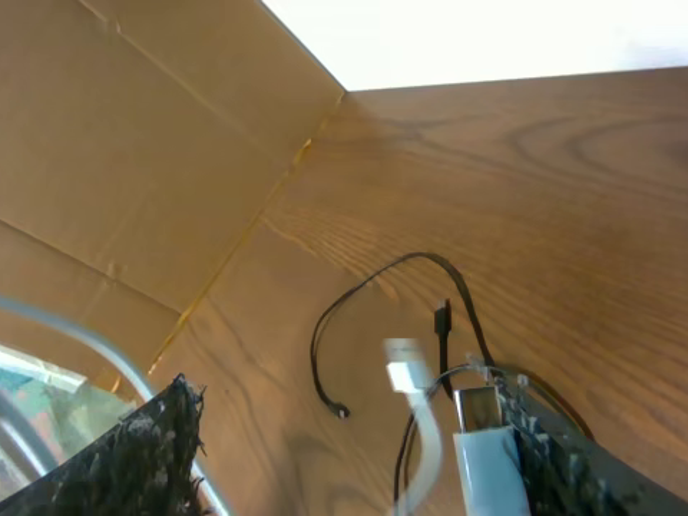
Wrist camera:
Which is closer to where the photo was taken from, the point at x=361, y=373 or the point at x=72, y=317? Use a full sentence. Between the point at x=361, y=373 and the point at x=72, y=317, the lens is nearest to the point at x=361, y=373.
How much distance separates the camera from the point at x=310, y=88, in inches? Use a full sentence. In camera coordinates, the point at x=310, y=88 has a depth of 38.6 inches.
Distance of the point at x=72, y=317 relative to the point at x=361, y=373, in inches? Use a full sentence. Taking depth into account, the point at x=361, y=373 and the point at x=72, y=317 are 24.6 inches apart.
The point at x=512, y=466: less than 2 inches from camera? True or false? False
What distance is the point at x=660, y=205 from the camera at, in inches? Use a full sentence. The z-distance from the camera to the point at x=660, y=205 is 16.5 inches.
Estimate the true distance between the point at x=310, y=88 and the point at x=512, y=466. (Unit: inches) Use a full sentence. distance from the point at x=310, y=88 to the point at x=512, y=466 is roughly 39.0 inches
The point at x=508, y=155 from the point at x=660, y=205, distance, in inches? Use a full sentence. From the point at x=508, y=155 to the point at x=660, y=205 it is 7.8 inches.
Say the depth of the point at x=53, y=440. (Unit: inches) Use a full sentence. The point at x=53, y=440 lies at roughly 36.4 inches from the camera.
